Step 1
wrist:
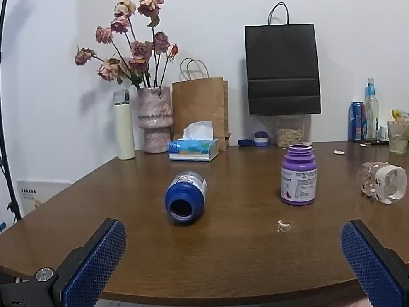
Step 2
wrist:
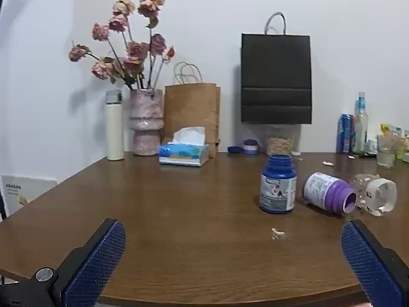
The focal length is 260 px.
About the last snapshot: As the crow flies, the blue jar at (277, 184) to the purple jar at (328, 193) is 9 centimeters.
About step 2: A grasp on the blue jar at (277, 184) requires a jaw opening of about 6 centimeters.
